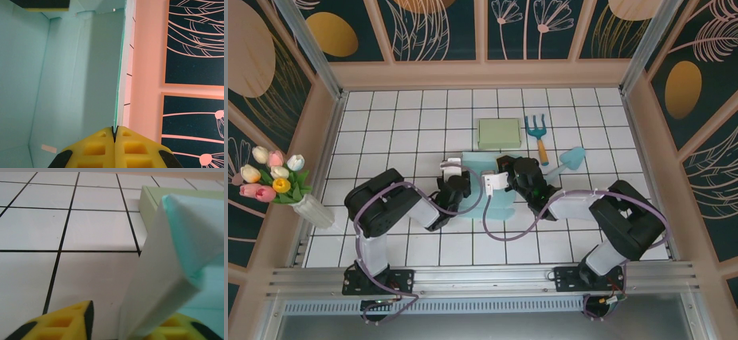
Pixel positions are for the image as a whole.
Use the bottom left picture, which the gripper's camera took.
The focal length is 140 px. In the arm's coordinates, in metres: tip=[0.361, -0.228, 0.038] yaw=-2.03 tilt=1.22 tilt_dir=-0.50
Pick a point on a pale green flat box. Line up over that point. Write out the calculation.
Pale green flat box: at (148, 202)
Where the gripper would land: (109, 323)
Offset right in the image ≈ 0.052 m
Offset up in the image ≈ 0.156 m
Image right, in the arm's axes = (cos(yaw), sin(yaw)) = (cos(-2.03), sin(-2.03)) = (-0.443, -0.896)
Image up, in the arm's axes = (-sin(yaw), cos(yaw)) = (0.896, -0.443)
Move = offset right × image right + offset up × image up = 0.052 × (-0.443, -0.896) + 0.156 × (0.896, -0.443) = (0.117, -0.116) m
Target = tip + move = (0.361, -0.228) + (0.117, -0.116) = (0.478, -0.344) m
Distance to move = √(0.117² + (-0.116)²) = 0.165 m
Already lined up (within 0.02 m)? 0.165 ≥ 0.02, so no
